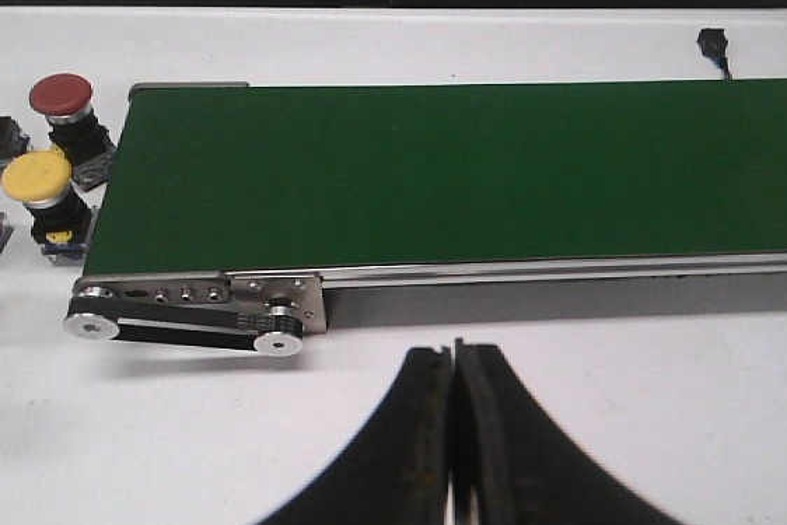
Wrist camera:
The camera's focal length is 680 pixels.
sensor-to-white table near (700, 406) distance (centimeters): 42
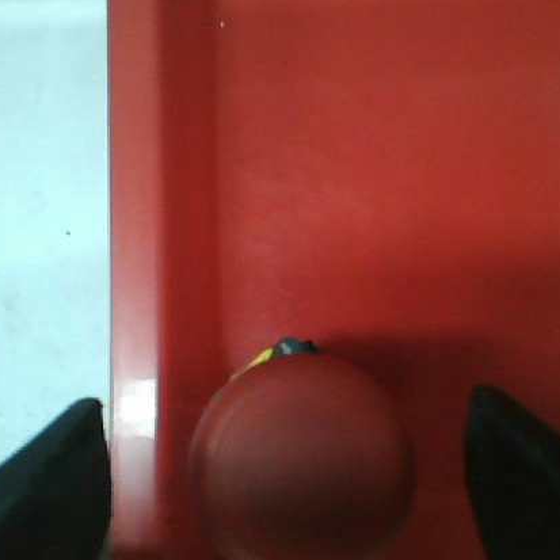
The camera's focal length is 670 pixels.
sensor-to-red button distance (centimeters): 11
